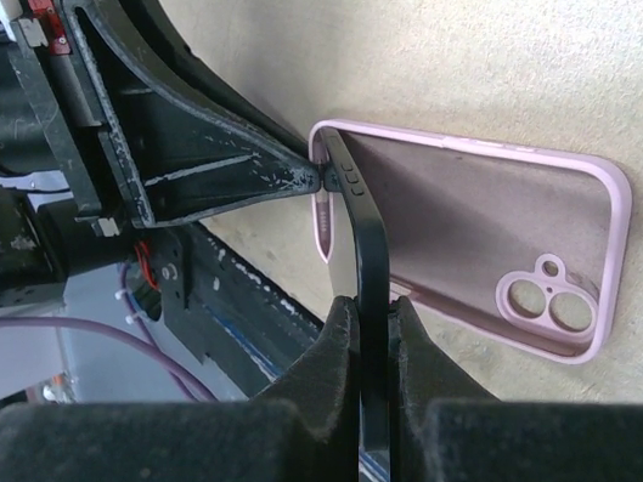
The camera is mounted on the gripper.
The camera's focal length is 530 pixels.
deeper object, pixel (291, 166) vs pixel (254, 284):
pixel (254, 284)
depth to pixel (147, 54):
8.4 inches
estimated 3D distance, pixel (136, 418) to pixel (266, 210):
11.6 inches
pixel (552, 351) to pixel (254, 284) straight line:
8.4 inches
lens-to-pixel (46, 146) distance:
9.1 inches
